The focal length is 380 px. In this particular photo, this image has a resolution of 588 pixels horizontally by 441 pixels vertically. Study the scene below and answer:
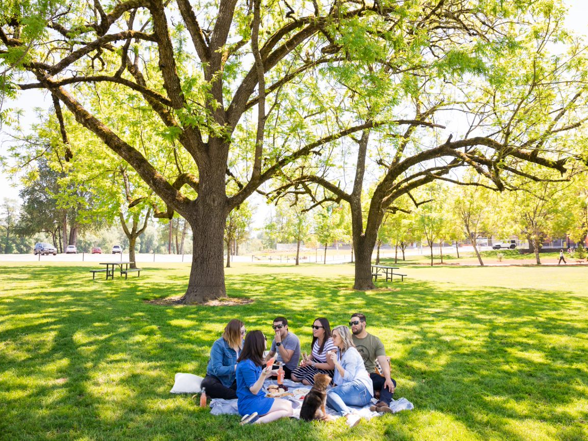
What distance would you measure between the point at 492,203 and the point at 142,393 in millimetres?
42426

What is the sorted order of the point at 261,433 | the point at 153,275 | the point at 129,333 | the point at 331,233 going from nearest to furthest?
the point at 261,433 → the point at 129,333 → the point at 153,275 → the point at 331,233

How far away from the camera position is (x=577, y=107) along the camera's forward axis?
1127 centimetres

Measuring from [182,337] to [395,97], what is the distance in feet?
25.1

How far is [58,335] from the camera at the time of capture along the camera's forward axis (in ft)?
27.3

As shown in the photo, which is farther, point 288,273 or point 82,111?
point 288,273

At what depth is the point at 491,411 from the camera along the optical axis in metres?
4.96

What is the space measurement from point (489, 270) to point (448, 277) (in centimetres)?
940

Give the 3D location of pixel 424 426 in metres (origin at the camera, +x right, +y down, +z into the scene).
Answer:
(1.58, 2.49, 4.54)

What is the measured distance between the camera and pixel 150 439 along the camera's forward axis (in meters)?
4.23

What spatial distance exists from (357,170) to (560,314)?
32.5ft

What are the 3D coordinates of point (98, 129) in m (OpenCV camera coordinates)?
(-6.21, -2.88, 12.34)

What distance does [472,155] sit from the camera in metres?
13.5

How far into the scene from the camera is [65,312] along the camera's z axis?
35.8 ft

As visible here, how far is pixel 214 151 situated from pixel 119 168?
8.02 meters

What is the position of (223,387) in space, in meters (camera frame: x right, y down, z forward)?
(-0.97, 2.31, 5.32)

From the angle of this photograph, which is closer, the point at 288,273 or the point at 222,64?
the point at 222,64

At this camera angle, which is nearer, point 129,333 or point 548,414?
point 548,414

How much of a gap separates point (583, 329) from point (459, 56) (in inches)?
302

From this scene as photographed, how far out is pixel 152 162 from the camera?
21.8 meters

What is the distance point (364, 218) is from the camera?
131ft

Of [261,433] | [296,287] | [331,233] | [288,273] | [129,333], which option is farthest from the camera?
[331,233]

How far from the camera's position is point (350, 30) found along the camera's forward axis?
817 cm
